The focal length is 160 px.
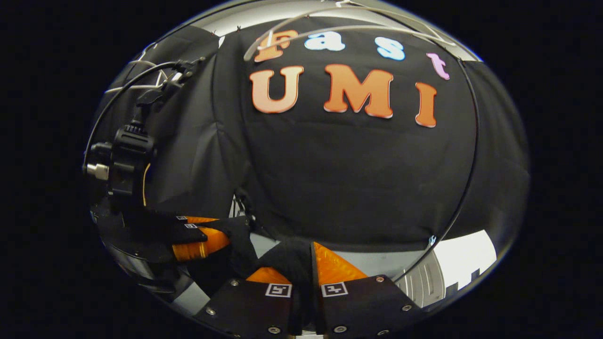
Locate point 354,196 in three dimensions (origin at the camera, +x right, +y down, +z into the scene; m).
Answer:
(0.319, 0.160, 0.878)

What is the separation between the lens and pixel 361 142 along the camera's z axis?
75.5 centimetres

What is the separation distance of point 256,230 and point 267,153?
0.80m

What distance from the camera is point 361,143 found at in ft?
2.48

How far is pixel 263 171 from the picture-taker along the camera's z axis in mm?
927

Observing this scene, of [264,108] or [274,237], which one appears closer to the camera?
[264,108]

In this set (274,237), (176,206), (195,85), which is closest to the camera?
(195,85)

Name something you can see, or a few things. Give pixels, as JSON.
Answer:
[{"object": "white hanger", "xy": [330, 19]}]

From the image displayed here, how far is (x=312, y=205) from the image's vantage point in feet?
3.18

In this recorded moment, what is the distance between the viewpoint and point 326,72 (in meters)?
0.62

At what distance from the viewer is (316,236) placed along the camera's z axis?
1083 mm

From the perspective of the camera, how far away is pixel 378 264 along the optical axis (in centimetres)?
88.4

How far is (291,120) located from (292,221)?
0.78 meters

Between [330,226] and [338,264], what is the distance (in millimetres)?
1003

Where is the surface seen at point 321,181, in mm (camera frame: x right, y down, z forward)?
(112, 60, 889)

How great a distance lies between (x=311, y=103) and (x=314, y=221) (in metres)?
0.87

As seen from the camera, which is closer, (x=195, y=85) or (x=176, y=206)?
(x=195, y=85)

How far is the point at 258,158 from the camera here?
0.90m
